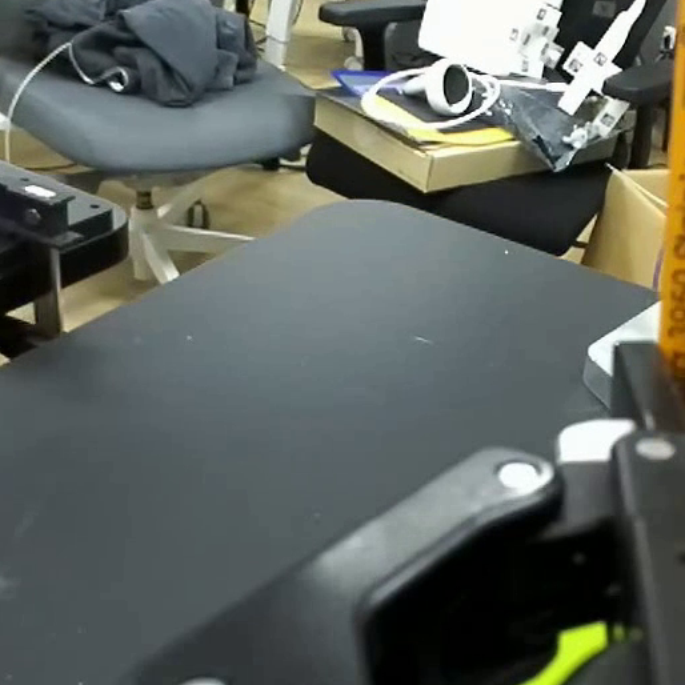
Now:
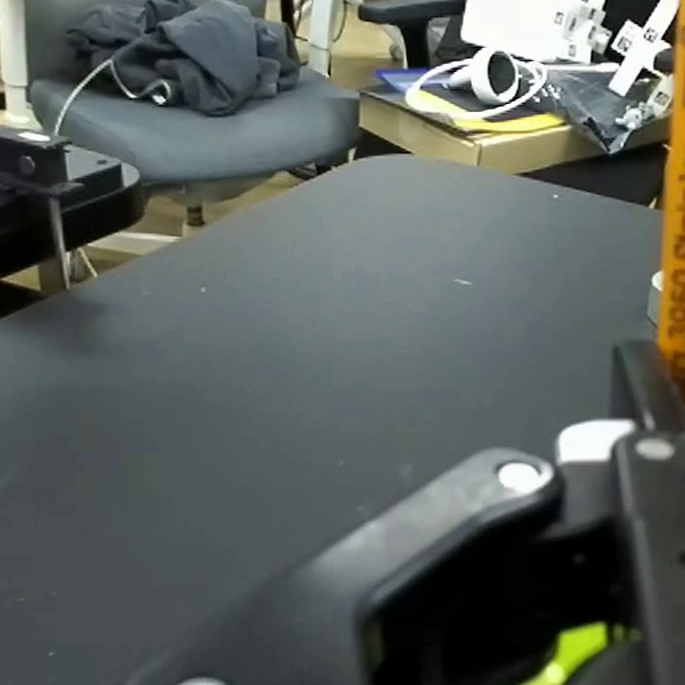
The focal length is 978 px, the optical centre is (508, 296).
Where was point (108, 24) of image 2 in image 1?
[68, 7]
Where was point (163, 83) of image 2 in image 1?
[121, 70]
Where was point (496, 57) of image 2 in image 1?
[452, 69]
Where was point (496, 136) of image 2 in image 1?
[448, 148]
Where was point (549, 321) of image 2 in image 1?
[497, 383]
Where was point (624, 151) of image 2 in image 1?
[568, 169]
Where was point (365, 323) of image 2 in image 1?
[335, 377]
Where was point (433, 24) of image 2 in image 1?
[391, 28]
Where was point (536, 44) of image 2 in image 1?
[491, 58]
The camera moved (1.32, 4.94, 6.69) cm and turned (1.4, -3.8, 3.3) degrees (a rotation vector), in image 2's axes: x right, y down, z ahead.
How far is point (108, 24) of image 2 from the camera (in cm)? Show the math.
In image 1: (68, 7)
Lens distortion: small
Without the rotation = (68, 7) rotated by (-1.4, 3.8, -3.3) degrees = (132, 63)
Parallax in y = 63 - 24 = 39 px
Pixels from centre = 63 - 296 = -233 px
Depth = (focal length * move down - pixels from centre * move ahead) / parallax = (978 * 4.94 - (-233) * 6.69) / 39 = (4831.32 - (-1558.77)) / 39 = 6390.09 / 39 = 163.8 cm
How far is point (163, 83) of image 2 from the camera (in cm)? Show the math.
In image 1: (121, 70)
Lens distortion: small
Without the rotation = (121, 70) rotated by (-1.4, 3.8, -3.3) degrees = (185, 120)
Parallax in y = 120 - 83 = 37 px
Pixels from centre = 120 - 296 = -176 px
Depth = (focal length * move down - pixels from centre * move ahead) / parallax = (978 * 4.94 - (-176) * 6.69) / 37 = (4831.32 - (-1177.44)) / 37 = 6008.76 / 37 = 162.4 cm
